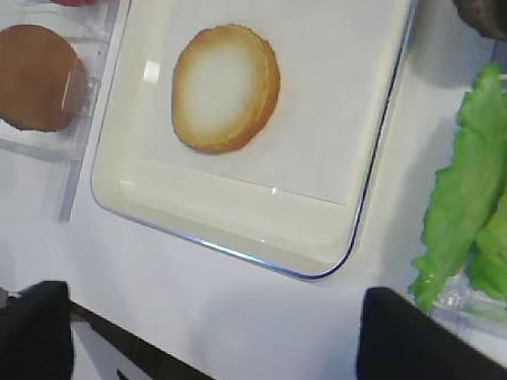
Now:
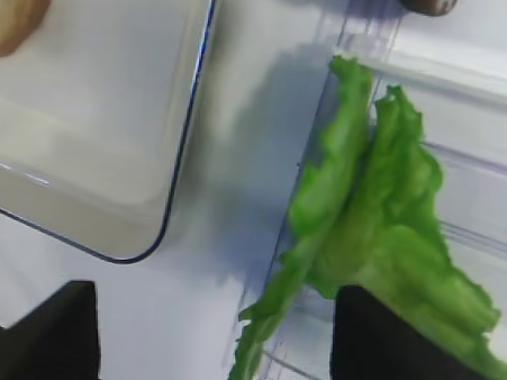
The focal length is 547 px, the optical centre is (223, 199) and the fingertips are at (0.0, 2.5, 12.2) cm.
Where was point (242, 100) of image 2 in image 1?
[414, 158]
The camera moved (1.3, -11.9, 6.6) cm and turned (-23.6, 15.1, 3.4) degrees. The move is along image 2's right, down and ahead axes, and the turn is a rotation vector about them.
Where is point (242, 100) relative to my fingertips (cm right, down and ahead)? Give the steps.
In image 1: (414, 158)
Lens distortion: small
Without the rotation = (414, 158) rotated by (23.6, -15.1, -3.4) degrees = (265, -90)
Shift in y = -90 - 100 = -190 px
Pixels from centre = -90 - 199 = -289 px
Depth = (focal length · move down - pixels from centre · move ahead) / shift = (547 · (-11.9) - (-289) · 6.6) / (-190) = (-6509.3 - (-1907.4)) / (-190) = -4601.9 / (-190) = 24.2 cm
Right of the camera = (x - centre x) · depth / focal length = (242 - 223) · 24.2 / 547 = 0.8 cm
Down from the camera = (y - centre y) · depth / focal length = (100 - 199) · 24.2 / 547 = -4.4 cm
From the fingertips = (right, down, depth) - fingertips = (0.8, -4.4, 24.2) - (0.0, 2.5, 12.2) = (0.8, -6.9, 12.0) cm
Is that point where the fingertips would close? no
